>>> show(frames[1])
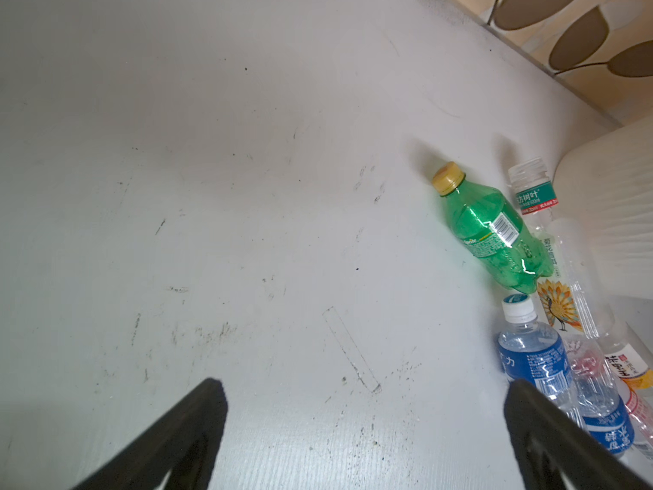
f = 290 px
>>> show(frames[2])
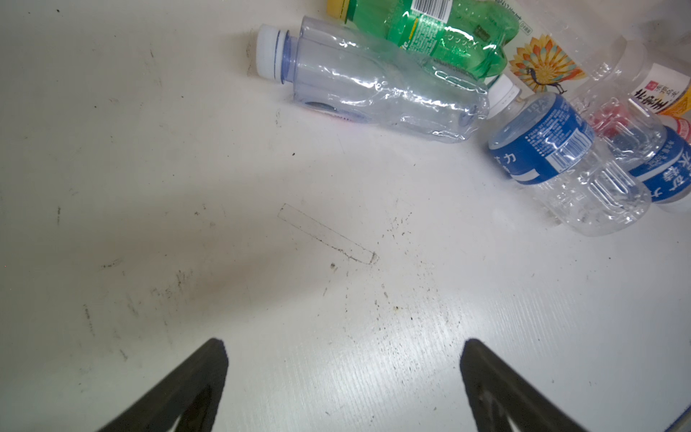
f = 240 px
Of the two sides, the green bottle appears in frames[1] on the right.
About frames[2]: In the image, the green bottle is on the right.
